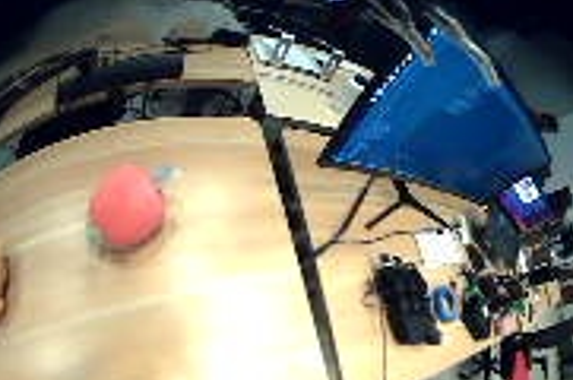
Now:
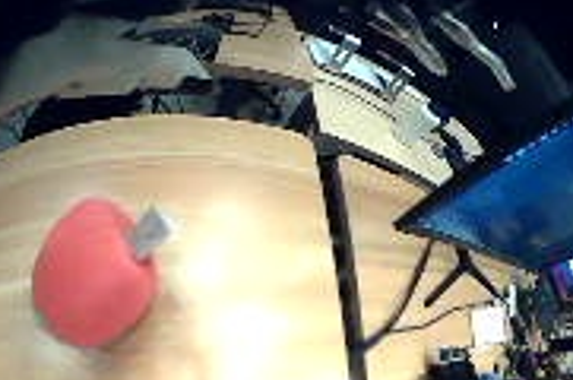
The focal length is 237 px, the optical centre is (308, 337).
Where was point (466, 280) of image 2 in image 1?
[410, 211]
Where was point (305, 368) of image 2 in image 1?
[265, 260]
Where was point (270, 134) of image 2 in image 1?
[229, 122]
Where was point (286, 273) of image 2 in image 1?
[246, 204]
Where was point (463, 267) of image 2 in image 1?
[404, 200]
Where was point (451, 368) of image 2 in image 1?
[393, 268]
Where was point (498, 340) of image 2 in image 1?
[452, 261]
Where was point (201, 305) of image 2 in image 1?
[192, 225]
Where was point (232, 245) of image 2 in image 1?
[209, 190]
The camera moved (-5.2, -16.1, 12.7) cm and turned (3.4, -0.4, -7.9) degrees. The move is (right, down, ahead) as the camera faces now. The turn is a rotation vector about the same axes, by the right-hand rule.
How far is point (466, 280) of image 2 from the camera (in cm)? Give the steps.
Same point in image 1: (410, 211)
Lens distortion: too large to triangulate
Estimated depth: about 57.7 cm
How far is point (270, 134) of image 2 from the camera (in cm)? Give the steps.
Same point in image 1: (229, 122)
Lens distortion: too large to triangulate
Estimated depth: about 30.2 cm
